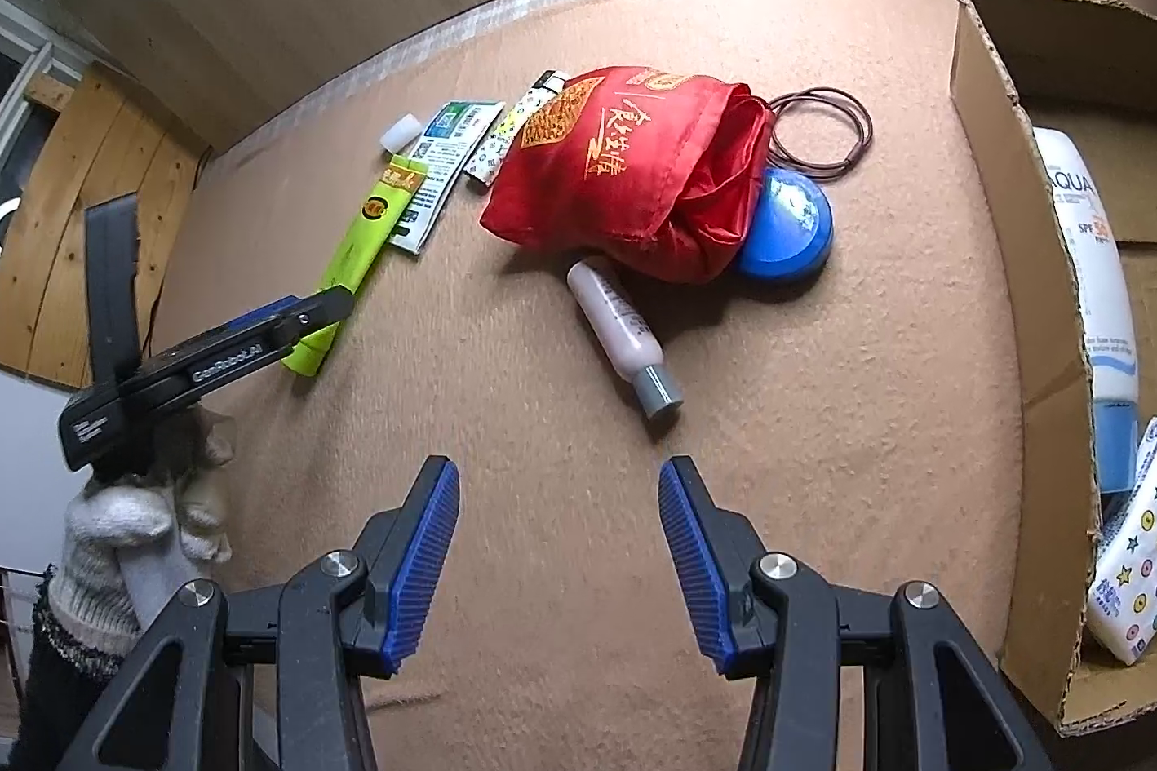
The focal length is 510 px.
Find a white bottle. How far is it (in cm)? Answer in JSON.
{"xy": [624, 334], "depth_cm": 19.3}
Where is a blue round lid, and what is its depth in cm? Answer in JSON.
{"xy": [791, 230], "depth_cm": 17.6}
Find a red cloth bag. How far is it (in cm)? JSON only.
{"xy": [642, 164], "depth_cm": 17.5}
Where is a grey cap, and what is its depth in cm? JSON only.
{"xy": [656, 389], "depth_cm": 18.5}
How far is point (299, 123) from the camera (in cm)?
45.5
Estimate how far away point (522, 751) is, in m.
0.176
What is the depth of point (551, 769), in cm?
16.7
